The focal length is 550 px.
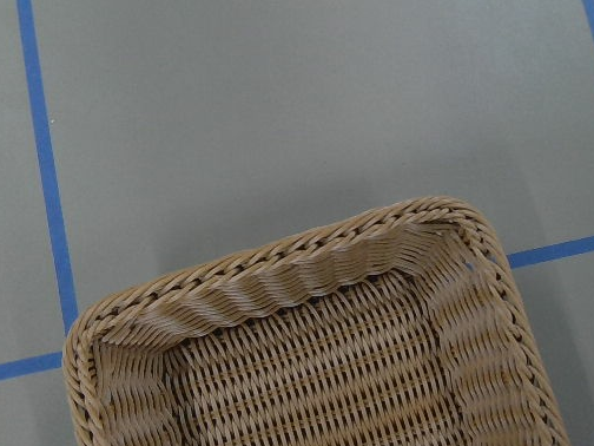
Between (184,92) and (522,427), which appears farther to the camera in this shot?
(184,92)

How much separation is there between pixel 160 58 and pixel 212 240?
0.137 meters

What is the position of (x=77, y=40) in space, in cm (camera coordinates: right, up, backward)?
(-15.6, 12.9, -40.4)

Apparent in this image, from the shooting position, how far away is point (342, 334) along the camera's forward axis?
13.70 inches

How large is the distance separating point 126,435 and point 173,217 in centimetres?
14.2

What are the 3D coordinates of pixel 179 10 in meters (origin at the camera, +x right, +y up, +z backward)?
(-0.084, 0.153, -0.407)

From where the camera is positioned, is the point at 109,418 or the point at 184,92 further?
the point at 184,92

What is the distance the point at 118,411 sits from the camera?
0.308 meters

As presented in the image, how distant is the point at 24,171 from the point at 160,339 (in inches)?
6.16

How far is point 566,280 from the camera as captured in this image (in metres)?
0.365

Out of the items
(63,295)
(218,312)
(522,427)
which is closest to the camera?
(522,427)

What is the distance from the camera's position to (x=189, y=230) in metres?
0.377

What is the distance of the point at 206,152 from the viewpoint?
38.7 cm

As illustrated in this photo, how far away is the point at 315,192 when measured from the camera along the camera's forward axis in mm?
380

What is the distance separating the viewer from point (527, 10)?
1.321 ft

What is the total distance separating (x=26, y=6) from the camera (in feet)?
1.344

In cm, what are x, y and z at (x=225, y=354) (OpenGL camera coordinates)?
(-4.5, -8.4, -35.0)

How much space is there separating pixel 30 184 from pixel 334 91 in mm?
219

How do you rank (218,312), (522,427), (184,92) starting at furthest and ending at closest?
(184,92), (218,312), (522,427)

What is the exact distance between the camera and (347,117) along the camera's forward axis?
39.0 centimetres

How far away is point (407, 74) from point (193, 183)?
0.559 feet

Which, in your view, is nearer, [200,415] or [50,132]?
[200,415]

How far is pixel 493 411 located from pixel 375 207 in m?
0.151
